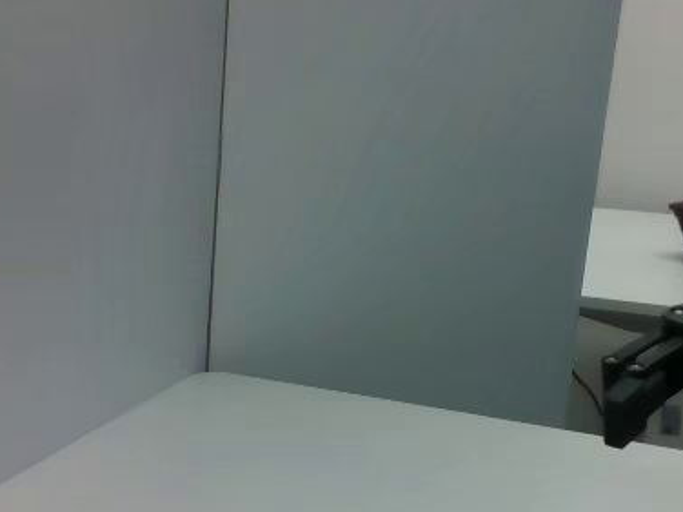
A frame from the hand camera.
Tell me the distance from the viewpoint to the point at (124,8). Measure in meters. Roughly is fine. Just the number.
0.71
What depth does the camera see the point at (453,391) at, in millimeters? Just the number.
1007
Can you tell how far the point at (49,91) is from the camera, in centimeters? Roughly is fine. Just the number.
64
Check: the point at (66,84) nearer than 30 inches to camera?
yes
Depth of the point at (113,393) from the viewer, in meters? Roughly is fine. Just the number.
0.78
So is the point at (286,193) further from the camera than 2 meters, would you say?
no
